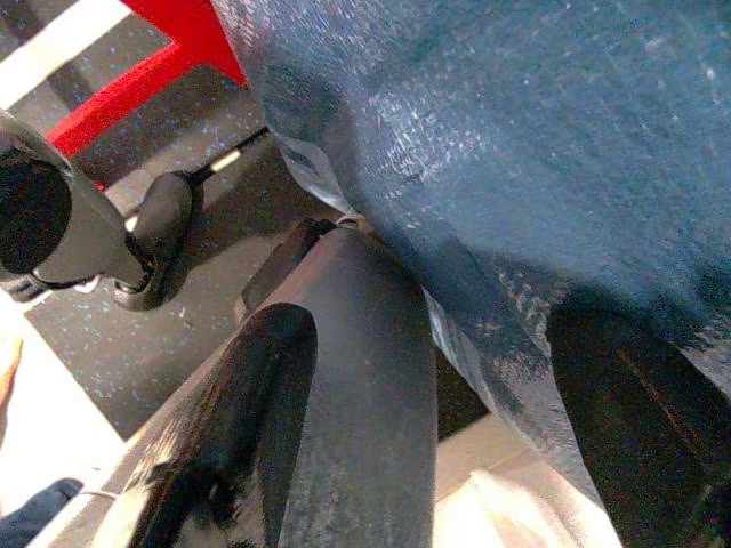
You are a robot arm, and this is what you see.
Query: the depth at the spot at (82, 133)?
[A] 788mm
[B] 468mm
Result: [B]
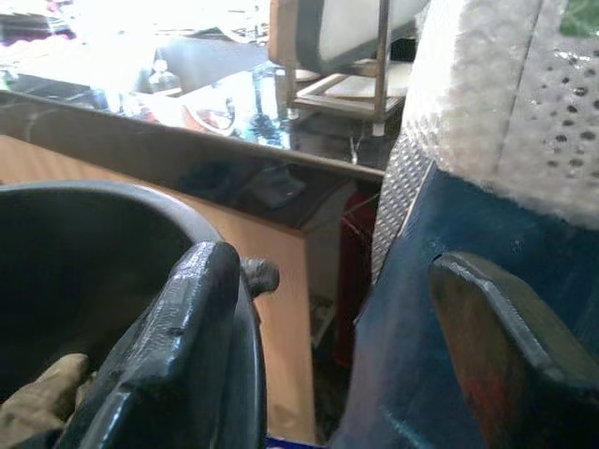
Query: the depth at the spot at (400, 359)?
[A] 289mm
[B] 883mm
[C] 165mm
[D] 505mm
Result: [A]
